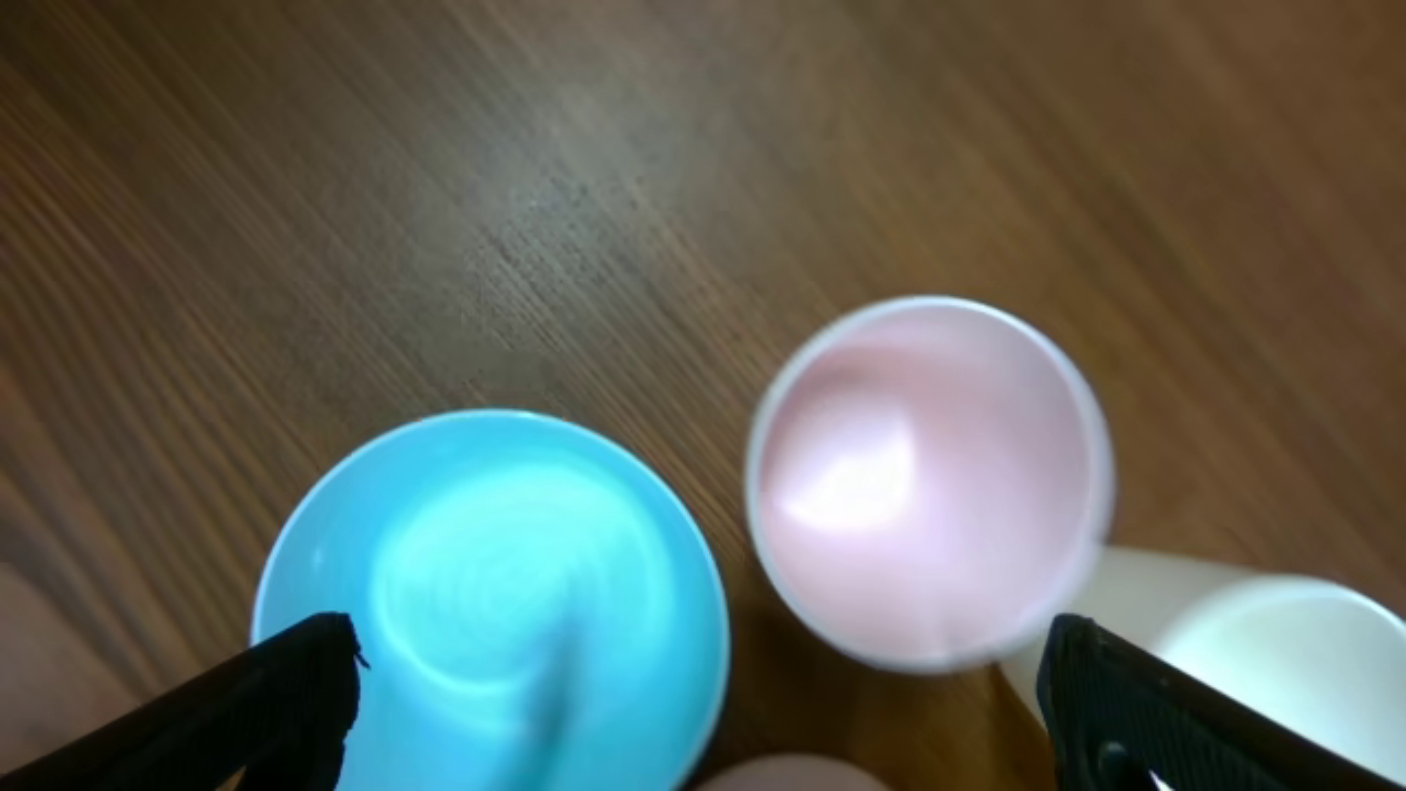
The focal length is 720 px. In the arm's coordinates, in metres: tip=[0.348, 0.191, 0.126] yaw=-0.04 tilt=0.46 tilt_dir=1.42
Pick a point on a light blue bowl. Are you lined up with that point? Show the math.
Light blue bowl: pixel (499, 541)
Going straight down, the gripper lands at: (678, 508)
Error right in the image ≈ -0.057 m
Error up in the image ≈ -0.012 m
Image right, in the arm's axes = (cos(yaw), sin(yaw)) = (cos(-0.04), sin(-0.04)) = (0.999, -0.040)
Image up, in the arm's axes = (-sin(yaw), cos(yaw)) = (0.040, 0.999)
Move = error right × image right + error up × image up = -0.057 × (0.999, -0.040) + (-0.012) × (0.040, 0.999) = (-0.057, -0.010) m
Target = tip + move = (0.348, 0.191) + (-0.057, -0.010) = (0.291, 0.181) m
Distance to move = √((-0.057)² + (-0.010)²) = 0.058 m
Lined up (within 0.02 m)? 0.058 ≥ 0.02, so no
